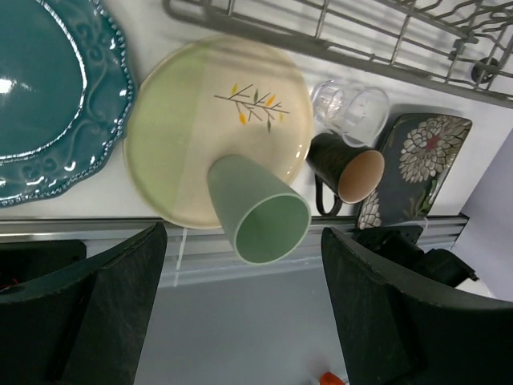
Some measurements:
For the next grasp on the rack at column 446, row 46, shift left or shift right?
Right.
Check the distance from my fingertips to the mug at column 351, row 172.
About 23.1 cm.
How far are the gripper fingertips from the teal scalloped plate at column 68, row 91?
About 19.7 cm.
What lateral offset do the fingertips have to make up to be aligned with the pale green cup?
1.4 cm right.
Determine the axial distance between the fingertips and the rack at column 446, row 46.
About 34.8 cm.
